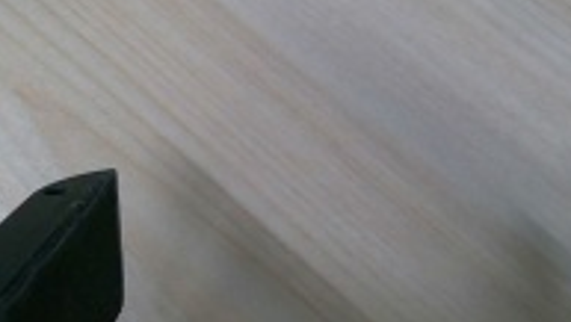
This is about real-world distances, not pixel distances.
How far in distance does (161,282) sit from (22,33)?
0.06 meters

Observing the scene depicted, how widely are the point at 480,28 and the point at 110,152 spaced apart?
0.242 feet

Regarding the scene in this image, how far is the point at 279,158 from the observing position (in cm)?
12.0

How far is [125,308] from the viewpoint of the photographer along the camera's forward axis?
0.386 ft

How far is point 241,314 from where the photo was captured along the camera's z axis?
11.6cm

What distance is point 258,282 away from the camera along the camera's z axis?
0.12m

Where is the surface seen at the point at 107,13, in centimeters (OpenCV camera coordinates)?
(-3.5, -2.9, 12.8)

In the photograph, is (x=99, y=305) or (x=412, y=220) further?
(x=412, y=220)

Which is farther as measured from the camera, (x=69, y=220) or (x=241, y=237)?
(x=241, y=237)

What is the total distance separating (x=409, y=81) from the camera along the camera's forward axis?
4.71 inches

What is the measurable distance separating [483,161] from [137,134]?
0.07 meters

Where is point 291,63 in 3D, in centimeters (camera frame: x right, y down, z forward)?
(0.1, -1.9, 12.3)

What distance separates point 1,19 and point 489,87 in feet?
0.32

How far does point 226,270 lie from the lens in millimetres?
117

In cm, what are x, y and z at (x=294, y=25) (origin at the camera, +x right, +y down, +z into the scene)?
(0.2, -2.6, 12.4)

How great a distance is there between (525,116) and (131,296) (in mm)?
79

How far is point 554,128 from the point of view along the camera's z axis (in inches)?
4.55

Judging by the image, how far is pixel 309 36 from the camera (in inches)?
4.85

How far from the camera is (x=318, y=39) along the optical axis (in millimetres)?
123
